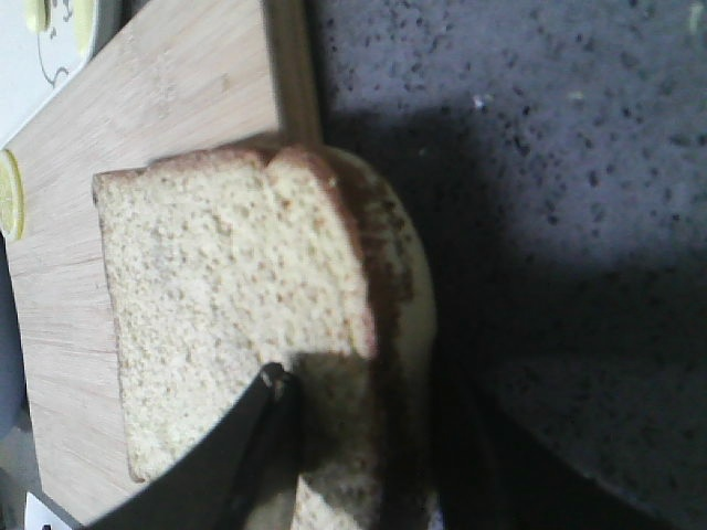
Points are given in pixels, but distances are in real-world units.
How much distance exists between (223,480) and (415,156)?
9.2 centimetres

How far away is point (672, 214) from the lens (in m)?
0.099

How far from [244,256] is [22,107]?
0.313m

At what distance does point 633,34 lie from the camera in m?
0.101

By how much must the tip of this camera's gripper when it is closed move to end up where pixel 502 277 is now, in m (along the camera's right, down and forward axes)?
(0.032, -0.026, 0.008)

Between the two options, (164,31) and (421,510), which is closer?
(421,510)

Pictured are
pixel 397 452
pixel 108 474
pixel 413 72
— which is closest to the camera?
pixel 397 452

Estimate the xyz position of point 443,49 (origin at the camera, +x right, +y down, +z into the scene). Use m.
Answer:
(0.022, -0.048, 0.130)

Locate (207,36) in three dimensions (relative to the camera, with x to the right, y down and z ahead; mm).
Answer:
(-45, -68, 172)

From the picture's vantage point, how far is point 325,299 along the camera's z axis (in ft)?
0.338

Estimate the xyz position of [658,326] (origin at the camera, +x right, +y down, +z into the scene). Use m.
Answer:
(0.057, 0.014, 0.102)

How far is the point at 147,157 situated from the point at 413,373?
0.156 meters

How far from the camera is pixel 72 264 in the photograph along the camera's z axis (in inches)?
11.25

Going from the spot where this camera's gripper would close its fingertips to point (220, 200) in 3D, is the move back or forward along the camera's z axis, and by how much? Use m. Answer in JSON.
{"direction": "forward", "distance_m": 0.023}

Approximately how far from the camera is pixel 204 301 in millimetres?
150

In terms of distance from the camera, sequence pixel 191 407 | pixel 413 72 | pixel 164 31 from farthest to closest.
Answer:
pixel 164 31, pixel 191 407, pixel 413 72

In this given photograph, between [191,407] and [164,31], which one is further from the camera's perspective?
[164,31]

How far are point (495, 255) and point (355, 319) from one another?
46mm

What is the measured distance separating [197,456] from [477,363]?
0.074 metres

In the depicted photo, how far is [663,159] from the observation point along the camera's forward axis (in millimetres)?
99

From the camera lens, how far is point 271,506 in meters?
0.066

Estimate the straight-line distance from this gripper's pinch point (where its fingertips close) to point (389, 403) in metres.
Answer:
0.026

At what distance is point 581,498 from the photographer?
0.065 metres

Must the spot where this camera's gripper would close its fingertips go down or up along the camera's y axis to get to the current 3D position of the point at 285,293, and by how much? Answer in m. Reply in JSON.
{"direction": "up", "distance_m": 0.023}

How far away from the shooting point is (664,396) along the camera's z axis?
0.103 metres

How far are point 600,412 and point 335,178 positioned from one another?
2.82 inches
